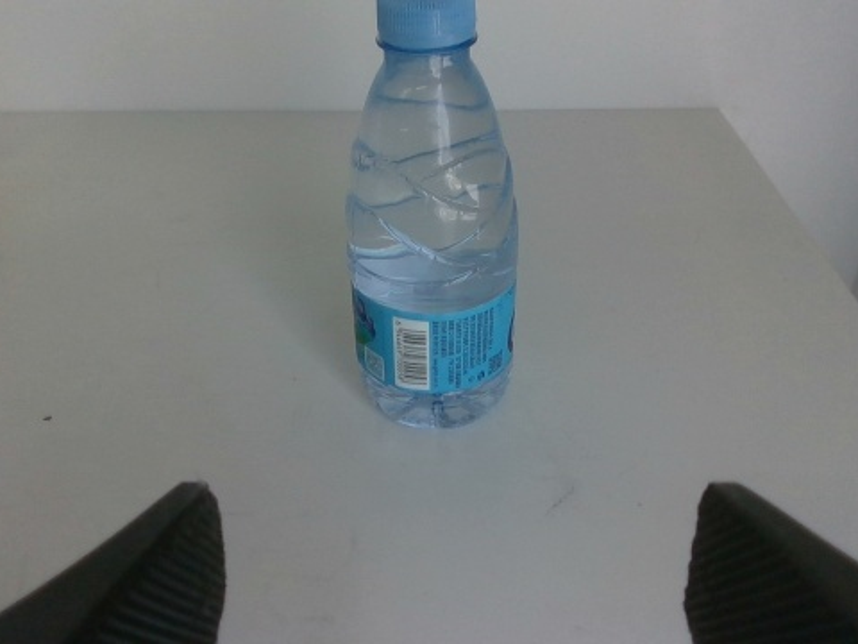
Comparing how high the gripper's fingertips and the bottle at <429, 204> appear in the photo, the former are lower.
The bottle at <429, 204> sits 167mm from the gripper's fingertips.
